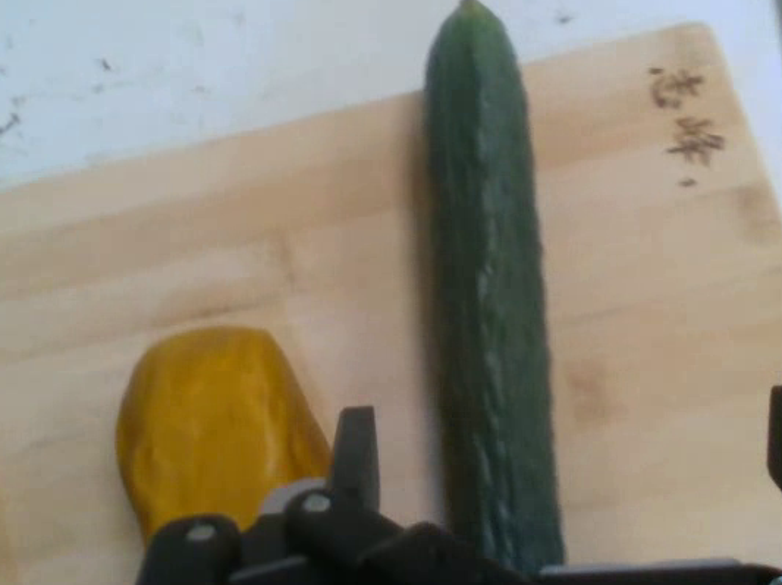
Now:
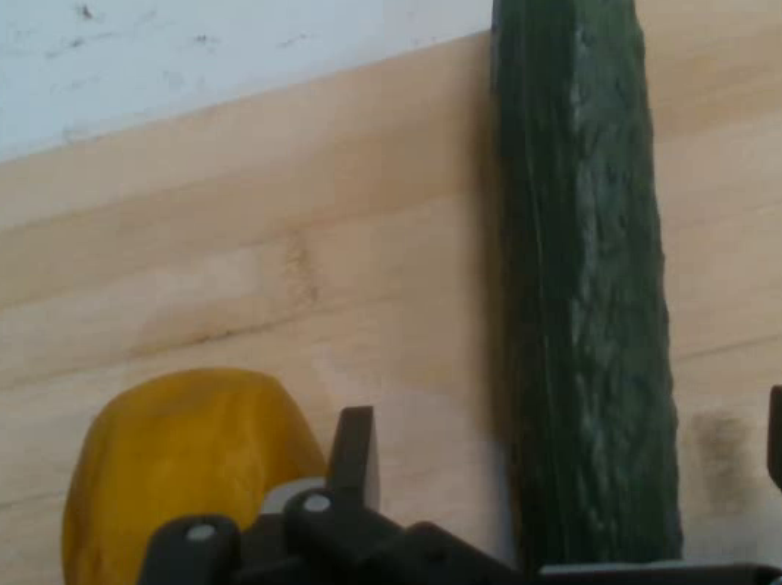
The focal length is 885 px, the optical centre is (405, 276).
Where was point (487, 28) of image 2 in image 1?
[421, 88]
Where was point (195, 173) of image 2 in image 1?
[198, 189]
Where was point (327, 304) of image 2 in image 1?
[302, 286]
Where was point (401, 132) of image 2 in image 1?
[356, 161]
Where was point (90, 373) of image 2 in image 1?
[117, 339]
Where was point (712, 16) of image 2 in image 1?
[578, 84]
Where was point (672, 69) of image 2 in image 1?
[551, 120]
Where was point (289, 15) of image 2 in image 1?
[269, 72]
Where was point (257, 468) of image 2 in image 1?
[268, 386]
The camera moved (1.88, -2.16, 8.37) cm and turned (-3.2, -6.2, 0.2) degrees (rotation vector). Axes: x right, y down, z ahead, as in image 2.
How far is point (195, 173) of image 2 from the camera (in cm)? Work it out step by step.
In image 1: (198, 189)
Lens distortion: small
With the camera's turn undone = (198, 189) rotated by (3.2, 6.2, -0.2) degrees = (295, 141)
Shift in x = 295 − 195 = 100 px
Pixels from centre = 295 − 405 = -110 px
Depth = (focal length × move right − pixels from centre × move ahead) / shift = (885 × 1.88 − (-110) × 8.37) / 100 = (1663.8 − (-920.7)) / 100 = 2584.5 / 100 = 25.8 cm
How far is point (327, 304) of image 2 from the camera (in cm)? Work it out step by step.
In image 1: (302, 286)
Lens distortion: small
With the camera's turn undone = (302, 286) rotated by (3.2, 6.2, -0.2) degrees = (398, 237)
Shift in x = 398 − 327 = 71 px
Pixels from centre = 398 − 405 = -7 px
Depth = (focal length × move right − pixels from centre × move ahead) / shift = (885 × 1.88 − (-7) × 8.37) / 71 = (1663.8 − (-58.59)) / 71 = 1722.39 / 71 = 24.3 cm
